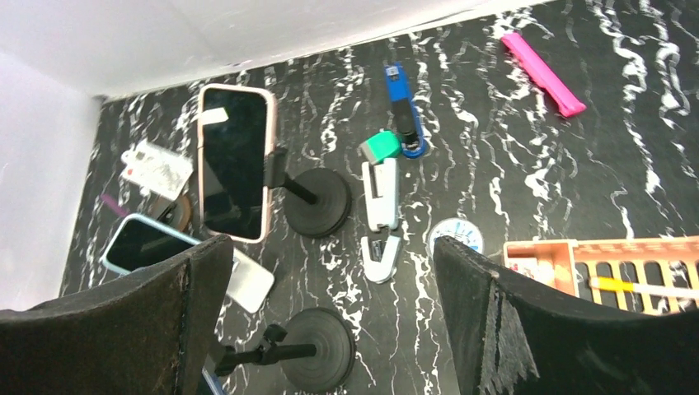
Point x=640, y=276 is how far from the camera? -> roughly 40.2cm
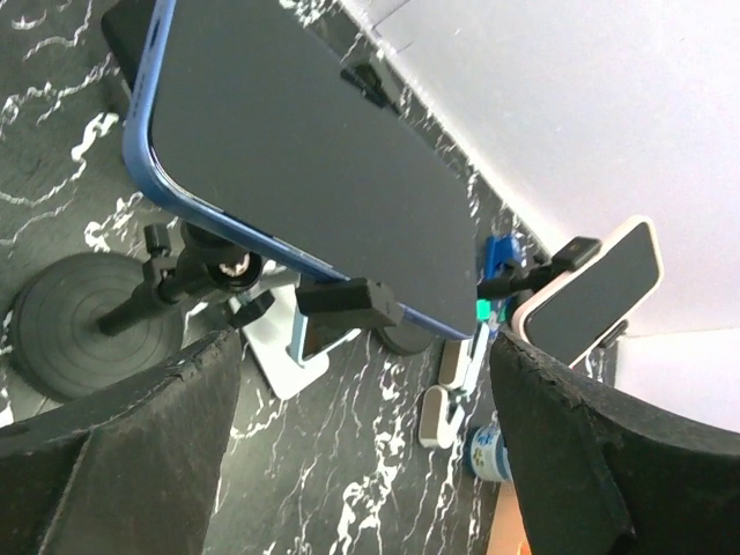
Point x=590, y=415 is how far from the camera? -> roughly 8.4cm
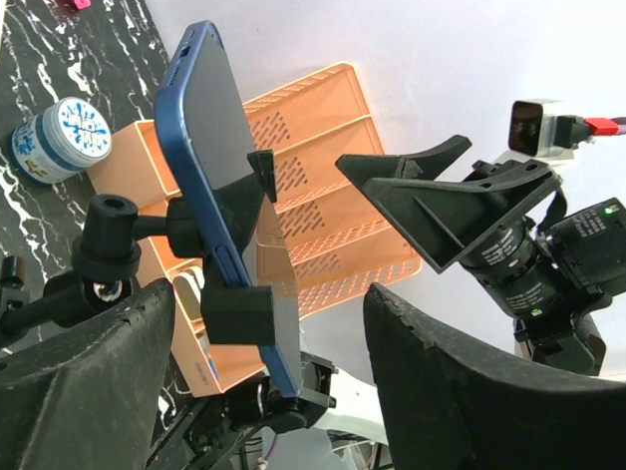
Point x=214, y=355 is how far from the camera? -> roughly 54.8cm
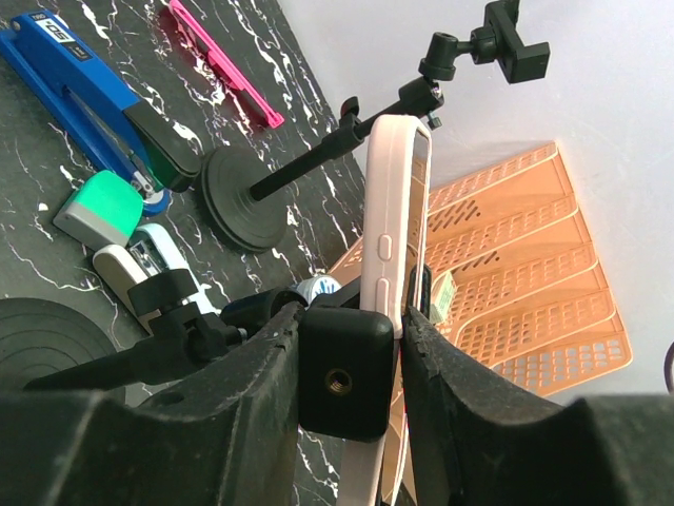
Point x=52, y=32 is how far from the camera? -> roughly 30.9cm
